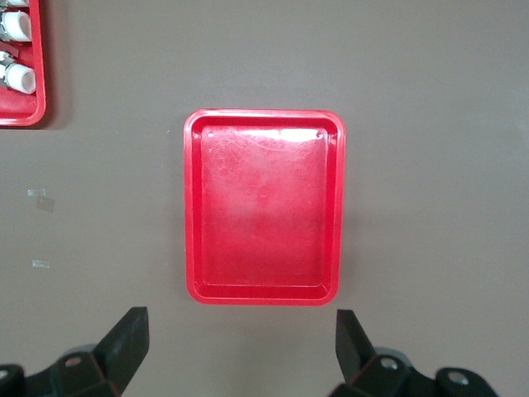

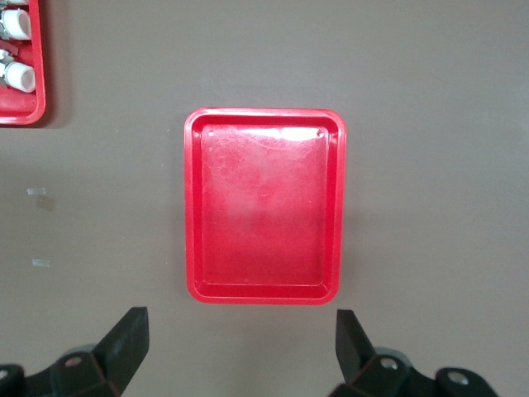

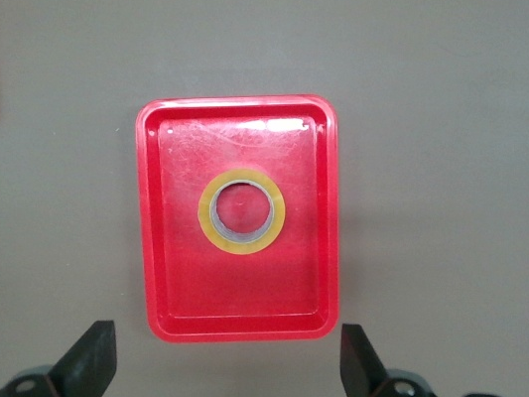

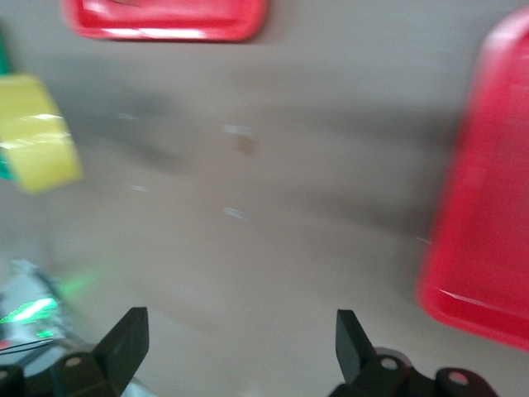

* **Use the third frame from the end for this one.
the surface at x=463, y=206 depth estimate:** 0.564 m.
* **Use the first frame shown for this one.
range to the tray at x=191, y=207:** 0.537 m.
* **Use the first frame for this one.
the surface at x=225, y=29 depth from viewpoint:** 0.530 m.
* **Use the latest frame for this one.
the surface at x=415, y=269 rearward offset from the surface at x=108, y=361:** 0.294 m.
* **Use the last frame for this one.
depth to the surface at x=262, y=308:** 0.558 m.
